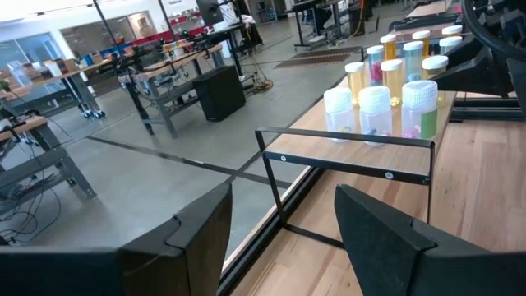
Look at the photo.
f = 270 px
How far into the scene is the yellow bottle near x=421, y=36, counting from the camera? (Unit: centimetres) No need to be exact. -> 45
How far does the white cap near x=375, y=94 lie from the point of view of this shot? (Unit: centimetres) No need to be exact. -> 28
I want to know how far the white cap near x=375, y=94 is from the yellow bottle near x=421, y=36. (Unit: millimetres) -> 257
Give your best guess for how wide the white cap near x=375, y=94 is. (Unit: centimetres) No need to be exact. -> 3
